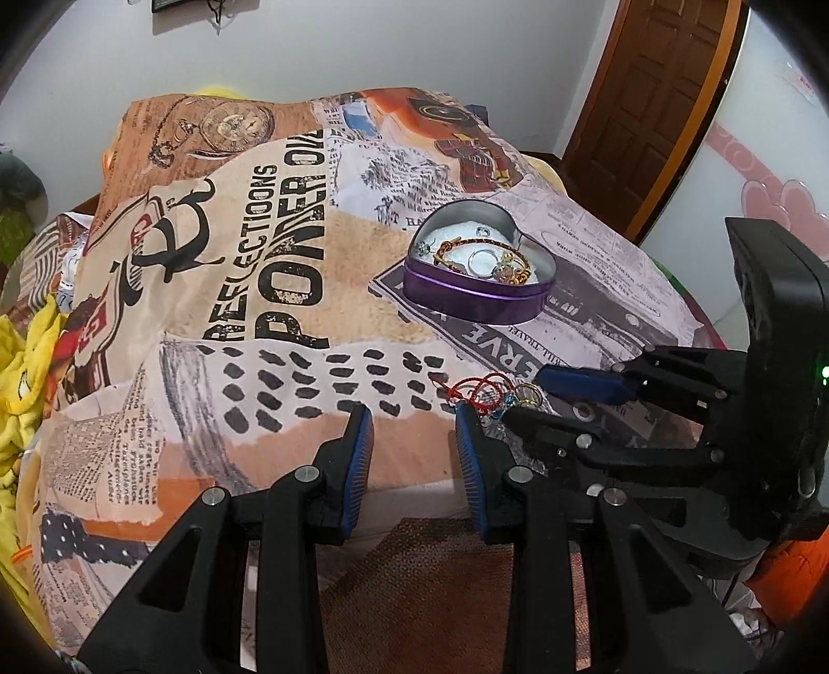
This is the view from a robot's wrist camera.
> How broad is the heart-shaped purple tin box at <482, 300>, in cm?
roughly 9.4 centimeters
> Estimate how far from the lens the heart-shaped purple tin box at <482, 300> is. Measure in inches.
The camera is 7.4 inches from the heart-shaped purple tin box at <482, 300>.
